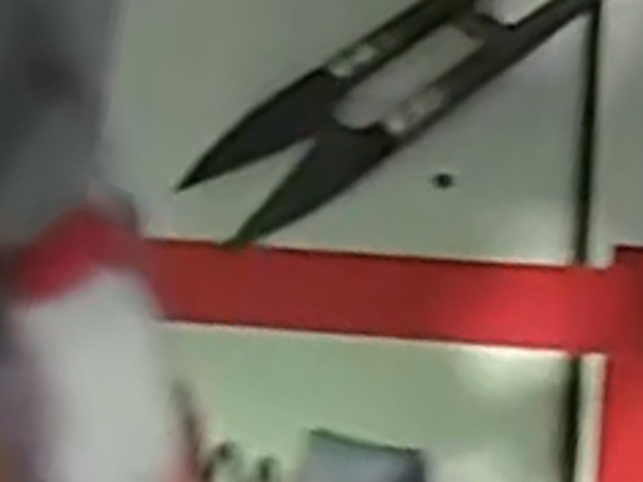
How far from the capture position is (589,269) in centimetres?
28.8

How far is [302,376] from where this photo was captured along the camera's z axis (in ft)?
0.919

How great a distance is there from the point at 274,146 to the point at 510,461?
0.072 meters

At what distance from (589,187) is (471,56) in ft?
0.110

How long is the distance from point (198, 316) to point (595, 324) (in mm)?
68

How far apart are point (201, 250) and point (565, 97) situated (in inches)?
2.92

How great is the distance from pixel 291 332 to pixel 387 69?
0.057 meters

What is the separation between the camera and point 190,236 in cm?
29.6

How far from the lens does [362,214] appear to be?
11.57 inches

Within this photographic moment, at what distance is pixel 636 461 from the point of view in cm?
27.2

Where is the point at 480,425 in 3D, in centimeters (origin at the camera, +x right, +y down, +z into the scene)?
(2.6, 3.1, 27.5)

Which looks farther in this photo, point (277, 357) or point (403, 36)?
point (403, 36)

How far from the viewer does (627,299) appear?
11.22 inches

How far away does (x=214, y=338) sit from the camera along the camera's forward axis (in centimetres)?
28.6

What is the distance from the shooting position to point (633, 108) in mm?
308

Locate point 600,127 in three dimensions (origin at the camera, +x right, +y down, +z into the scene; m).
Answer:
(0.052, -0.021, 0.306)

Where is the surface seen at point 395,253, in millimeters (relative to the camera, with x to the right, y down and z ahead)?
(13, 2, 292)

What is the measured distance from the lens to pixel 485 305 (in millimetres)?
286
